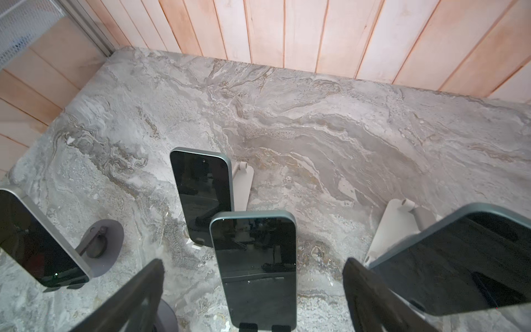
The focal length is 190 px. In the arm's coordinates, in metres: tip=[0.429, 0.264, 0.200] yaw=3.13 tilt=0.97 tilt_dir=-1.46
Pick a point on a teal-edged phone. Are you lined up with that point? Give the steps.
Teal-edged phone: pixel (254, 270)
Spot straight below the gripper: (266, 267)
Error right in the picture ≈ -0.012 m
Error up in the picture ≈ -0.002 m
Picture right, in the arm's axes = (cos(yaw), sin(yaw)) = (cos(3.13), sin(3.13)) = (-1.000, 0.012)
Picture up, in the arm's axes = (-sin(yaw), cos(yaw)) = (-0.012, -1.000)
Move = error right × picture right + error up × picture up = -0.012 × (-1.000, 0.012) + (-0.002) × (-0.012, -1.000) = (0.012, 0.002) m
Target = tip + move = (0.429, 0.264) + (0.012, 0.002) = (0.441, 0.266) m
Length of the move = √(0.012² + 0.002²) = 0.012 m
Lined up (within 0.02 m)? 0.012 < 0.02, so yes
